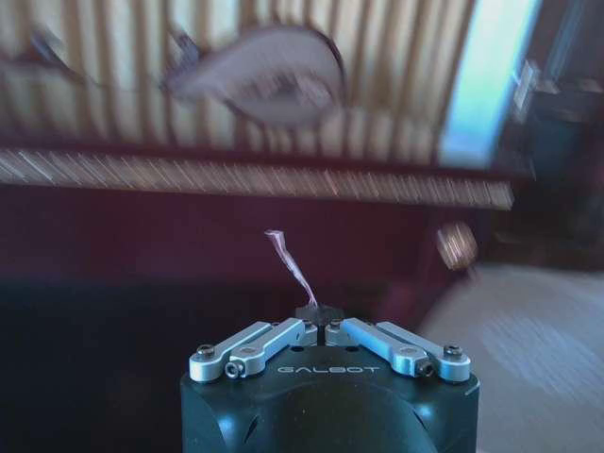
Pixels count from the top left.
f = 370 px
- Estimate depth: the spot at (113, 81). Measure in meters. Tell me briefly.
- Maybe 2.14 m.
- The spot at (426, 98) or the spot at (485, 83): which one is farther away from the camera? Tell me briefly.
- The spot at (426, 98) is deeper.
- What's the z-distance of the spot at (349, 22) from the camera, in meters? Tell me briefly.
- The depth is 2.30 m.
